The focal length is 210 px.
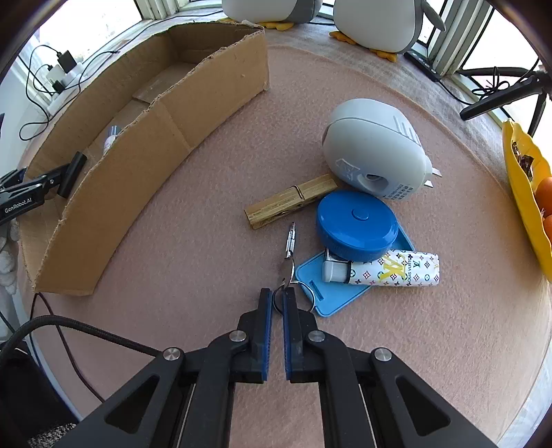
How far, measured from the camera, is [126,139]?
0.282 ft

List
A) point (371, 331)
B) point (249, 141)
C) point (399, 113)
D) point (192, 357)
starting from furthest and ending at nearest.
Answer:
point (249, 141) > point (371, 331) > point (399, 113) > point (192, 357)

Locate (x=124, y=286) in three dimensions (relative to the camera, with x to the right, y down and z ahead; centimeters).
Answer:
(-11.7, 3.5, 13.1)

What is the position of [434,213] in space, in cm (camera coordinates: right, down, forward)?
(12.5, -2.1, 13.6)

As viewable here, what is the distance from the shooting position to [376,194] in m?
0.121

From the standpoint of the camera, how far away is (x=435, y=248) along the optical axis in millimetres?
130

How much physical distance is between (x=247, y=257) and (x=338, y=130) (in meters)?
0.094

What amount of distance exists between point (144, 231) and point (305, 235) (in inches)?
4.67

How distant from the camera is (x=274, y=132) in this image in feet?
0.502

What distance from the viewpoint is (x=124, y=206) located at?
4.64 inches

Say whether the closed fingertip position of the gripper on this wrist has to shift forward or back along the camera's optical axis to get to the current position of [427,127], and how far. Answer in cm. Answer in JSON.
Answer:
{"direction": "forward", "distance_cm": 2.6}

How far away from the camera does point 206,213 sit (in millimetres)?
140

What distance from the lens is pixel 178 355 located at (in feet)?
0.197

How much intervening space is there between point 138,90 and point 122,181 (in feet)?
0.592

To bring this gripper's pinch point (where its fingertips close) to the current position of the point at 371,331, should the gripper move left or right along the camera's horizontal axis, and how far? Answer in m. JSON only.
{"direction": "right", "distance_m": 0.060}

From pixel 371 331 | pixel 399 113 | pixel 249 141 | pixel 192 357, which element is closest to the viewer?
pixel 192 357

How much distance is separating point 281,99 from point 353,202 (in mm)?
119

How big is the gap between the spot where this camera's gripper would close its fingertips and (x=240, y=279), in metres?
0.027

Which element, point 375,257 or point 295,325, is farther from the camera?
point 375,257

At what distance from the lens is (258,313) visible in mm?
89

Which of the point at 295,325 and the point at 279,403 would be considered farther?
the point at 279,403

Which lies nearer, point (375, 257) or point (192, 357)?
point (192, 357)

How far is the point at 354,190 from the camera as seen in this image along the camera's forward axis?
0.432 ft

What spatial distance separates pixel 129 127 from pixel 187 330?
0.424 ft

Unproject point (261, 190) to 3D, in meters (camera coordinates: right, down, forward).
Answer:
(-0.010, -0.034, 0.143)

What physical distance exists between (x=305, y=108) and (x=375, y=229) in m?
0.123

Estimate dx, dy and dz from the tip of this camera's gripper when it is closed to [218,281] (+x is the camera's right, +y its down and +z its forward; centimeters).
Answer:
(-3.8, -1.0, 0.1)
